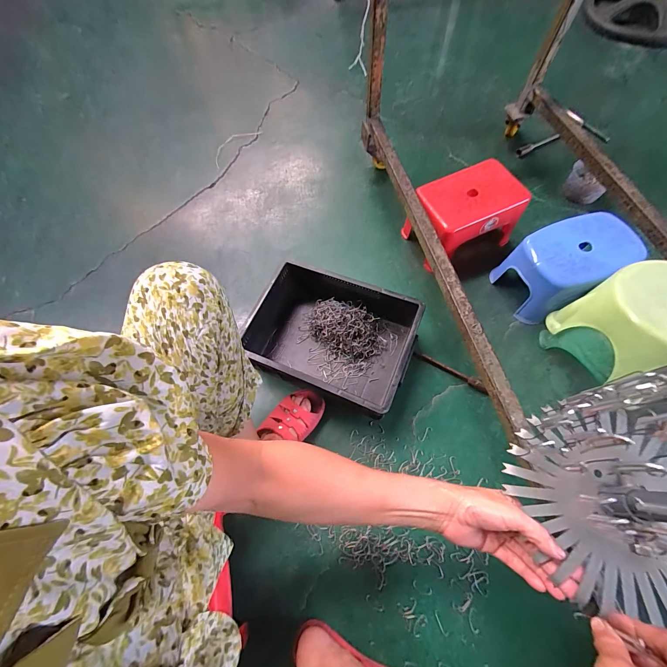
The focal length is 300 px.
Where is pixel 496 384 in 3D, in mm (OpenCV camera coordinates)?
(281, 88, 521)

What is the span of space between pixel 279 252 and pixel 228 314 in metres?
0.481

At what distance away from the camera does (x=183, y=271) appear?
1.249 ft

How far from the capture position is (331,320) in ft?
2.256

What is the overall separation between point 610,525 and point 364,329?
18.94 inches

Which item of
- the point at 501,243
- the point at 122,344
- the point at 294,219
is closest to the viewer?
the point at 122,344

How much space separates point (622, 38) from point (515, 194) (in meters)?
1.440

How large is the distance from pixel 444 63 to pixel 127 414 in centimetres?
198.2

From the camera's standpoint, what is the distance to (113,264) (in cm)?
92.8

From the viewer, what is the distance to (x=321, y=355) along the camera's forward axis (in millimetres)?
714

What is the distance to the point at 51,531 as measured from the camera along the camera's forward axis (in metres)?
0.154

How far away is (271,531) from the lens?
0.576 metres

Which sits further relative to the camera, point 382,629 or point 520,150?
point 520,150

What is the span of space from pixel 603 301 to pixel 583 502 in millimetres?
423

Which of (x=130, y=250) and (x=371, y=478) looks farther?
(x=130, y=250)

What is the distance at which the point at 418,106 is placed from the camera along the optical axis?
4.020 ft

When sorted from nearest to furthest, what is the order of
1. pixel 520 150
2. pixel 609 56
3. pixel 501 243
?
pixel 501 243 < pixel 520 150 < pixel 609 56

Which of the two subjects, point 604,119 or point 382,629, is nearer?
point 382,629

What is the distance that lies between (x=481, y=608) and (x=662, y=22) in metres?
2.298

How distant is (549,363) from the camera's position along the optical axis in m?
0.704

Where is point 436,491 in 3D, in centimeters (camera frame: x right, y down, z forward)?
(11.3, 17.4, 33.3)

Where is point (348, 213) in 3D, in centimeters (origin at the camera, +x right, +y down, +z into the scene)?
(4.8, -37.0, 93.1)

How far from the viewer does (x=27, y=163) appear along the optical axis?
1.205 metres
